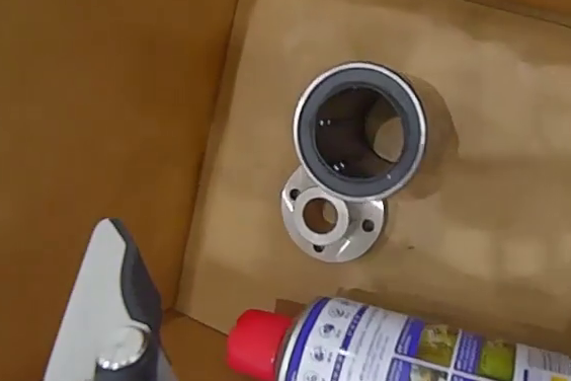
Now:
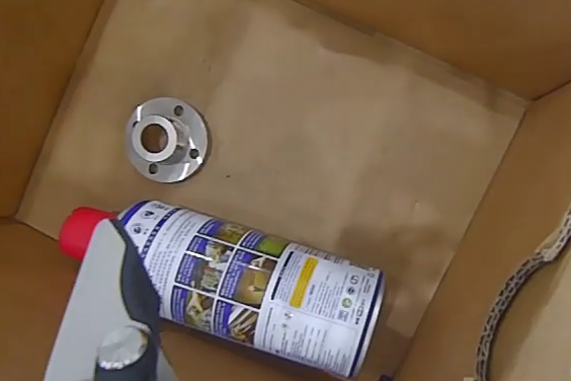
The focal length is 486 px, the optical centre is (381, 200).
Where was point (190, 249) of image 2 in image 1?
[391, 380]
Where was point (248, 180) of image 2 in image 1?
[439, 253]
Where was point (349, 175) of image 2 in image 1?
out of view
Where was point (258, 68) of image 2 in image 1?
[434, 104]
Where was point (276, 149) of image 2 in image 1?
[472, 209]
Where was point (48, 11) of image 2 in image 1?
[171, 82]
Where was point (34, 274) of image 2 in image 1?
out of view
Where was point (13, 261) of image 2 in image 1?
out of view
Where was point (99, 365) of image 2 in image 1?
on the gripper
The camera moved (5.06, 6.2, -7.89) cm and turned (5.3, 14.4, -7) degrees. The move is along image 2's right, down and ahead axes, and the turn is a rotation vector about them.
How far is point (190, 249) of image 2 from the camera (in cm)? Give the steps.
Match in image 1: (391, 380)
Lens distortion: small
With the camera's turn undone = (391, 380) rotated by (-5.3, -14.4, 7) degrees = (238, 432)
Parallax in y = 432 - 249 = 183 px
Pixels from centre = 432 - 200 = 232 px
Depth = (focal length · move down - pixels from centre · move ahead) / parallax = (486 · 6.2 - 232 · (-7.89)) / 183 = (3013.2 - (-1830.48)) / 183 = 4843.68 / 183 = 26.5 cm
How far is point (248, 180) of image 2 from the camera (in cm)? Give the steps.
Match in image 1: (439, 253)
Lens distortion: small
With the camera's turn undone = (439, 253) rotated by (-5.3, -14.4, 7) degrees = (307, 299)
Parallax in y = 299 - 180 = 119 px
Pixels from centre = 299 - 200 = 99 px
Depth = (focal length · move down - pixels from centre · move ahead) / parallax = (486 · 6.2 - 99 · (-7.89)) / 119 = (3013.2 - (-781.11)) / 119 = 3794.31 / 119 = 31.9 cm
